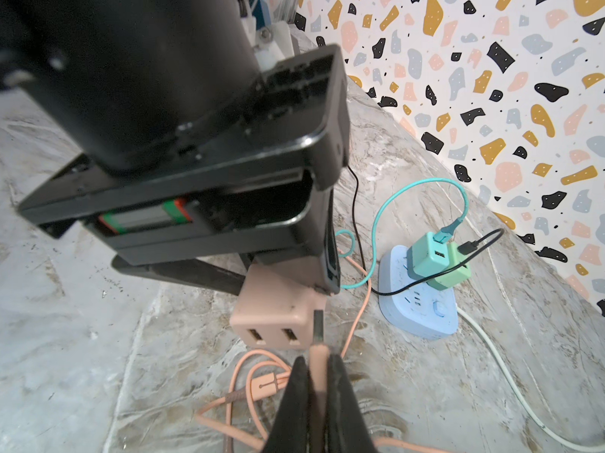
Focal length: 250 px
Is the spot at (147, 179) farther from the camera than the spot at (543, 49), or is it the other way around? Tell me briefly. I think the spot at (543, 49).
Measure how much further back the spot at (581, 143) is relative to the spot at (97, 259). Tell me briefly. Just about 19.7 centimetres.
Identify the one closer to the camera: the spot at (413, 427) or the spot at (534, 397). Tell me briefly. the spot at (413, 427)
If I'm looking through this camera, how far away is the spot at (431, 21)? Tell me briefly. The camera is 51.7 centimetres from the spot at (431, 21).
